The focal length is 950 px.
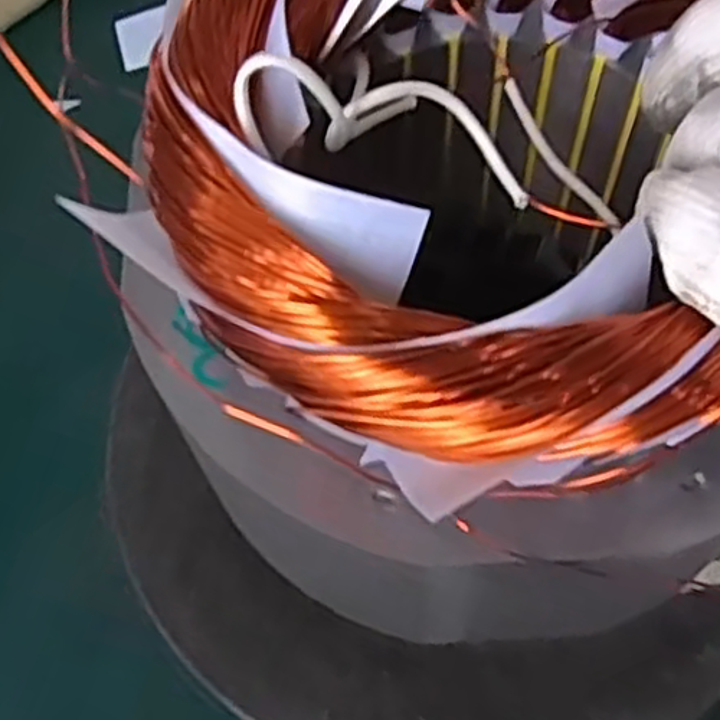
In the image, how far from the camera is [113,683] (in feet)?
0.92

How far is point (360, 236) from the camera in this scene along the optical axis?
15.2 centimetres

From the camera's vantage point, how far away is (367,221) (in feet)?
0.49

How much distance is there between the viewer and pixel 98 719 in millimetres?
271

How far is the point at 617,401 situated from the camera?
139 millimetres

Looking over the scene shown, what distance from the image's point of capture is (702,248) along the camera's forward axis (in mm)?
131

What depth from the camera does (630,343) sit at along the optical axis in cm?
14.0

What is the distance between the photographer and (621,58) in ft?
0.67

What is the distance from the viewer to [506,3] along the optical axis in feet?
0.67
